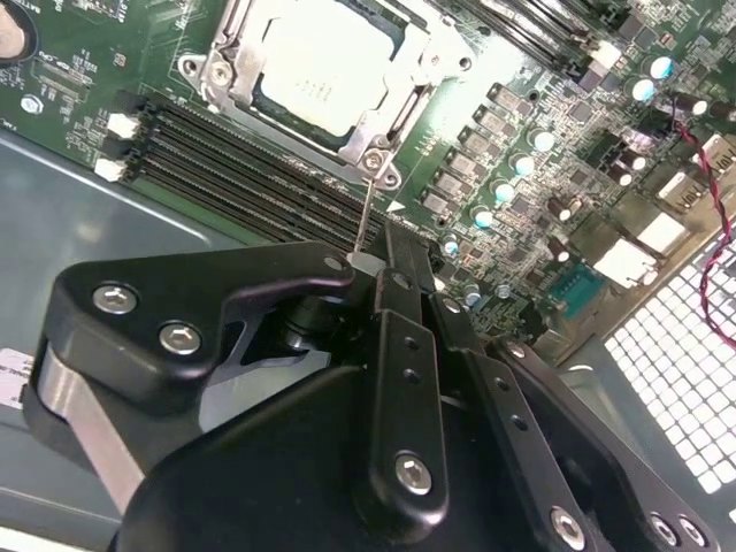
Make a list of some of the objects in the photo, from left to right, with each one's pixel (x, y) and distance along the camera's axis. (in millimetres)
black memory slot: [176, 120]; 191 mm
black memory slot: [284, 209]; 214 mm
cylindrical capacitor: [450, 243]; 217 mm
cylindrical capacitor: [472, 294]; 232 mm
cylindrical capacitor: [481, 215]; 209 mm
cylindrical capacitor: [503, 291]; 239 mm
cylindrical capacitor: [504, 192]; 203 mm
cylindrical capacitor: [522, 163]; 197 mm
cylindrical capacitor: [539, 139]; 192 mm
cylindrical capacitor: [554, 205]; 210 mm
green motherboard: [557, 133]; 198 mm
cylindrical capacitor: [559, 252]; 216 mm
cylindrical capacitor: [621, 176]; 196 mm
cylindrical capacitor: [635, 161]; 193 mm
cylindrical capacitor: [642, 90]; 181 mm
cylindrical capacitor: [658, 68]; 177 mm
cylindrical capacitor: [690, 104]; 183 mm
cylindrical capacitor: [723, 110]; 186 mm

